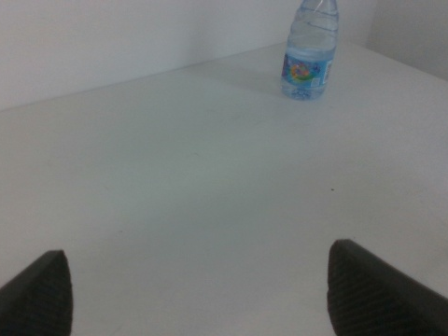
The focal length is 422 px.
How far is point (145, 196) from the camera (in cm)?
44.0
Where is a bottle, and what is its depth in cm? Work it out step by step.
Location: (308, 56)
Edge pixels: (287, 43), (334, 52)
Apparent span = sqrt((334 - 287)**2 + (52 - 43)**2) = 48 px
Actual span ~ 6.4 cm
Depth = focal length * actual span / apparent span = 422 * 6.4 / 48 = 56.3 cm
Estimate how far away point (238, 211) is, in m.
0.422
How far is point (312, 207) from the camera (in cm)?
42.7
